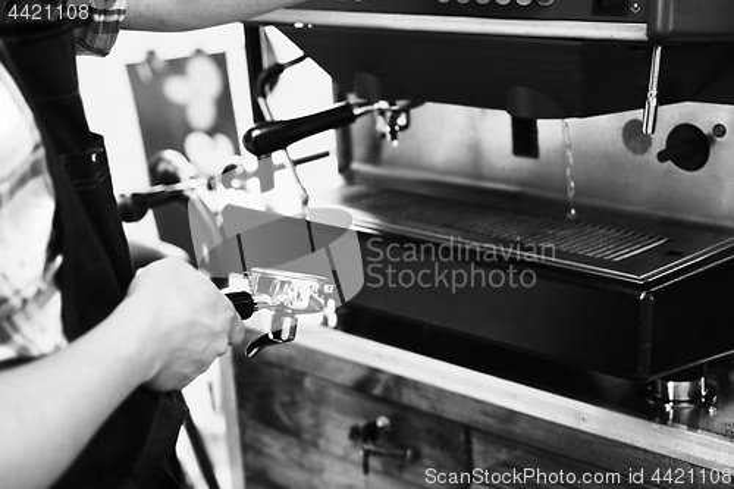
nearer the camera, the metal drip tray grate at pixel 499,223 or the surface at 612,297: the surface at 612,297
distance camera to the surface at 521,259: 4.6 ft
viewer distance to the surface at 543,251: 4.6 ft
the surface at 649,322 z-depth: 4.3 ft
